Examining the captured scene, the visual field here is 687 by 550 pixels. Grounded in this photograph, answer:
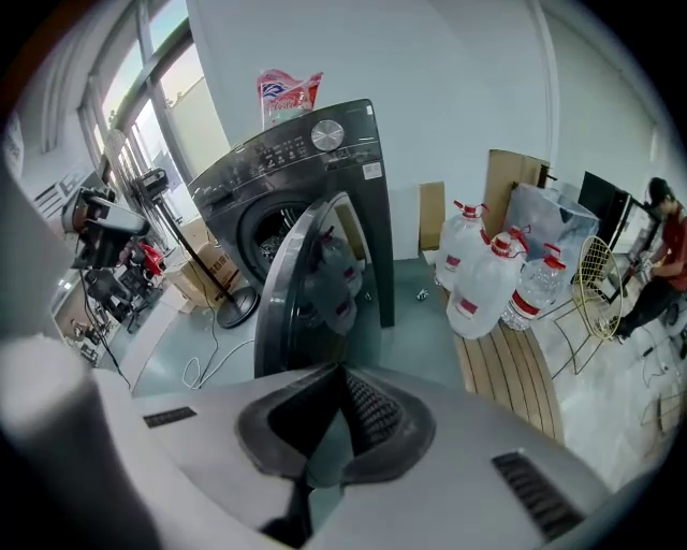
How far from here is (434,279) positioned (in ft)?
3.061

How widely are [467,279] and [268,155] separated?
784 millimetres

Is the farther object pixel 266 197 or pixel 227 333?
pixel 227 333

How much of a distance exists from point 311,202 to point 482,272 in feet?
2.104

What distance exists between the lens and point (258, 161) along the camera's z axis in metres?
0.303

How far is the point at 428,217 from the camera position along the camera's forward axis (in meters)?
1.042

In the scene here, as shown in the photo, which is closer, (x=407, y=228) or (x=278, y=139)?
(x=278, y=139)

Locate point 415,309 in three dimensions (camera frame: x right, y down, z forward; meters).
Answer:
(0.387, 0.159, 0.812)

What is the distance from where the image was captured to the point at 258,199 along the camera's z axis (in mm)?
371

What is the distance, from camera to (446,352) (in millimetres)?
623

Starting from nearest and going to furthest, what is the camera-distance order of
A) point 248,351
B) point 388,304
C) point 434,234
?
point 388,304 < point 248,351 < point 434,234

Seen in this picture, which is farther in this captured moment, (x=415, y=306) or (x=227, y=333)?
(x=227, y=333)

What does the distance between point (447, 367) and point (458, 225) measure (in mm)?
701

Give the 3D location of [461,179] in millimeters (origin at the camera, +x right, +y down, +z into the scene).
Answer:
(793, -674, 846)

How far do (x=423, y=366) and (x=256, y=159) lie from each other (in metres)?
0.908

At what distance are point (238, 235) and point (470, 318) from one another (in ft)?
3.218

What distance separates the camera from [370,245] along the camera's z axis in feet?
1.478

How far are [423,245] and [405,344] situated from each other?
838 millimetres

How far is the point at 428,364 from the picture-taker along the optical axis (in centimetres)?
60.8

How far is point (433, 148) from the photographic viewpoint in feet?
2.481

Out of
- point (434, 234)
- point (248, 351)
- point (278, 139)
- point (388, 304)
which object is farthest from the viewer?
point (434, 234)

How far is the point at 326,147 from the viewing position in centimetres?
27.3

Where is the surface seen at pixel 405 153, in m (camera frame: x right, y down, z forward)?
(0.379, -0.776, 0.806)
